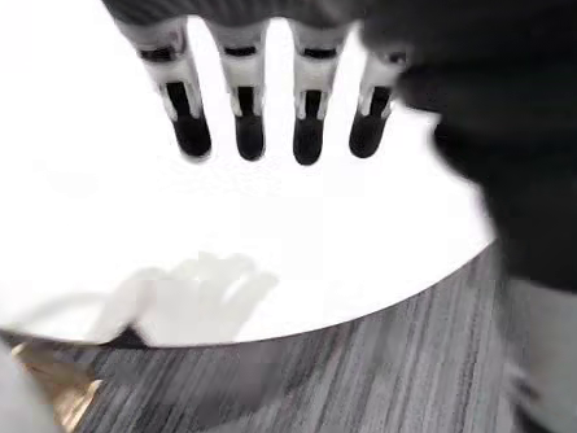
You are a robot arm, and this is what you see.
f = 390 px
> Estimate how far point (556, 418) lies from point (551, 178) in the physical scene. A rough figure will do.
Approximately 0.10 meters.
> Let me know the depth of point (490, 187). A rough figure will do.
The camera is 0.08 meters from point (490, 187).
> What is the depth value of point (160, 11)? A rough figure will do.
Looks like 0.08 meters.
